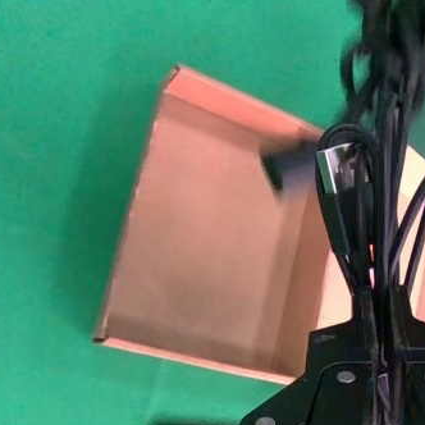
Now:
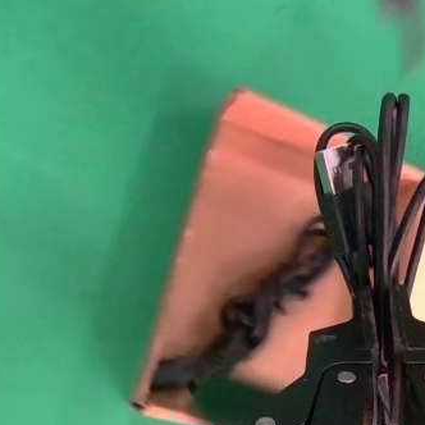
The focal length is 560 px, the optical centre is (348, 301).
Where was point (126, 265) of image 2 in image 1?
[81, 224]
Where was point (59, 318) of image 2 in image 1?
[21, 269]
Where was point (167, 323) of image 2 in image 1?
[122, 269]
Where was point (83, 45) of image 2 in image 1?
[39, 24]
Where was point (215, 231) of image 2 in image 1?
[164, 194]
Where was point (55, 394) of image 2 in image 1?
[19, 337]
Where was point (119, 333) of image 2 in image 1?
[76, 284]
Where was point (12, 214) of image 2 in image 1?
out of view
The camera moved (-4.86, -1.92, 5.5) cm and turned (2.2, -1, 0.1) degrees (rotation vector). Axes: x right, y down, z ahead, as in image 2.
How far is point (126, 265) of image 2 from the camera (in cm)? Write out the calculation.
In image 1: (81, 224)
Lens distortion: small
Without the rotation = (81, 224) rotated by (-2.2, 1, -0.1) degrees = (94, 247)
Disparity in x = 94 - 126 = -32 px
Pixels from centre = 94 - 348 = -254 px
Depth = (focal length * move right - pixels from centre * move ahead) / disparity = (560 * (-4.86) - (-254) * 5.5) / (-32) = (-2721.6 - (-1397)) / (-32) = -1324.6 / (-32) = 41.4 cm
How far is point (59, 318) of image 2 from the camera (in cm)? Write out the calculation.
In image 1: (21, 269)
Lens distortion: small
Without the rotation = (21, 269) rotated by (-2.2, 1, -0.1) degrees = (34, 291)
Disparity in y = 291 - 318 = -27 px
Pixels from centre = 291 - 301 = -10 px
Depth = (focal length * move down - pixels from centre * move ahead) / disparity = (560 * (-1.92) - (-10) * 5.5) / (-27) = (-1075.2 - (-55)) / (-27) = -1020.2 / (-27) = 37.8 cm
